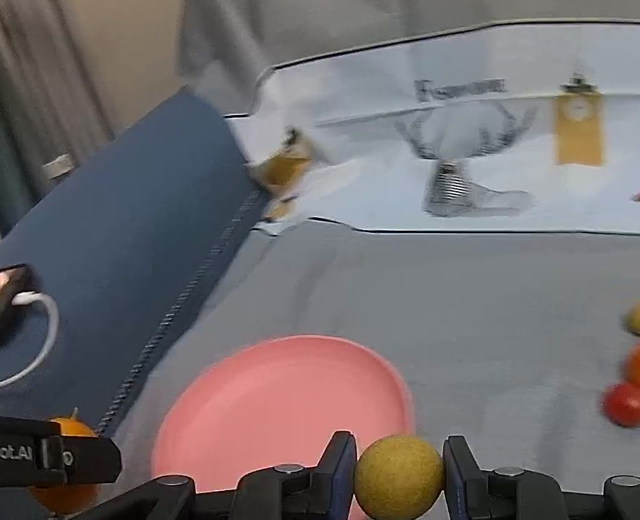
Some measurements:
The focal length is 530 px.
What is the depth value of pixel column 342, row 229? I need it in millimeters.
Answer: 581 millimeters
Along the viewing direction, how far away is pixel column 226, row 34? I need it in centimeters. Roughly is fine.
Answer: 65 centimeters
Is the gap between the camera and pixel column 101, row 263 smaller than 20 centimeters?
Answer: no
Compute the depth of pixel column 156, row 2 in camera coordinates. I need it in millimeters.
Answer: 888 millimeters
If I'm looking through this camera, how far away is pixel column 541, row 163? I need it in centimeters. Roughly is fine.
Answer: 57 centimeters
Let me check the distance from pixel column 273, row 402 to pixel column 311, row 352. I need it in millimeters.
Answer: 51 millimeters
